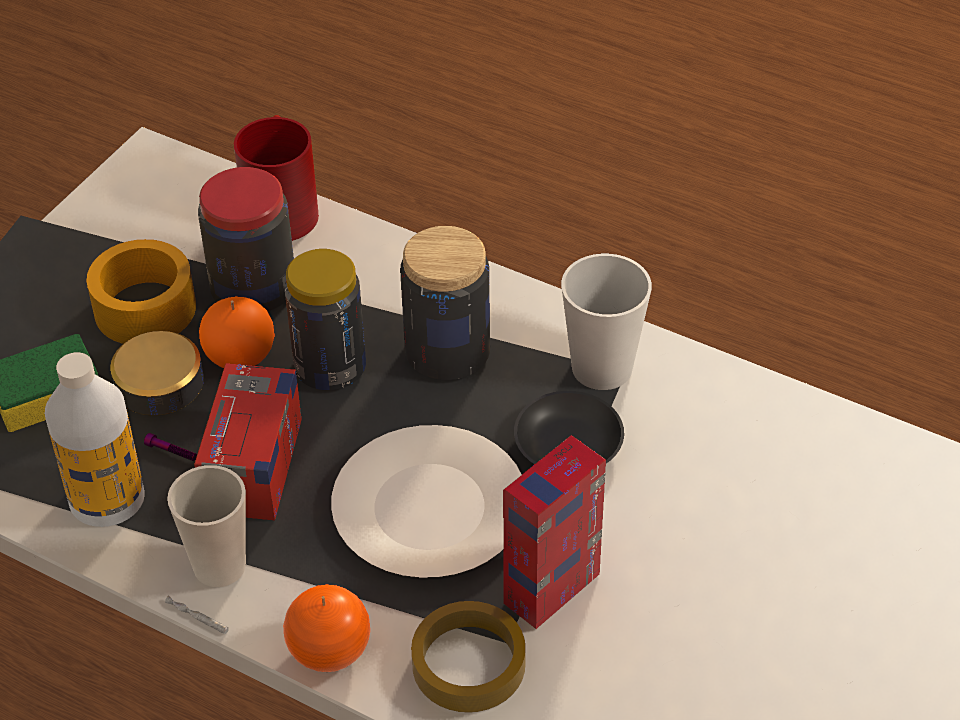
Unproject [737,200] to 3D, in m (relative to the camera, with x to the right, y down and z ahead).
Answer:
(0.438, -0.271, 3.211)

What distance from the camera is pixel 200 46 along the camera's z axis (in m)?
3.52

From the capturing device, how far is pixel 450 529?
66.27 inches

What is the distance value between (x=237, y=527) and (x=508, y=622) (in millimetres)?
243

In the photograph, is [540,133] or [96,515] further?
[540,133]

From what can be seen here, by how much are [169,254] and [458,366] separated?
31.6cm

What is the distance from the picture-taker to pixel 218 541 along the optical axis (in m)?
1.59

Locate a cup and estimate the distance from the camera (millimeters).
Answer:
(604, 335), 1734 millimeters

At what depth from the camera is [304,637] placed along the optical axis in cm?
154.5

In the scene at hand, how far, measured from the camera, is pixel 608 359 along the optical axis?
1763 millimetres

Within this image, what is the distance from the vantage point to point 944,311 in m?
3.02

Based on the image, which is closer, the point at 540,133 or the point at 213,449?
the point at 213,449

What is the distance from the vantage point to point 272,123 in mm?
1931

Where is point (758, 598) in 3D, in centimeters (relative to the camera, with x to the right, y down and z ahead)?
(24.1, 20.6, 163.4)

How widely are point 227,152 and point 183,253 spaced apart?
1.40 m

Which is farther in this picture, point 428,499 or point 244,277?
point 244,277

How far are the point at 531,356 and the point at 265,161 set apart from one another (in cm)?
36.5

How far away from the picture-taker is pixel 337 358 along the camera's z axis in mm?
1769
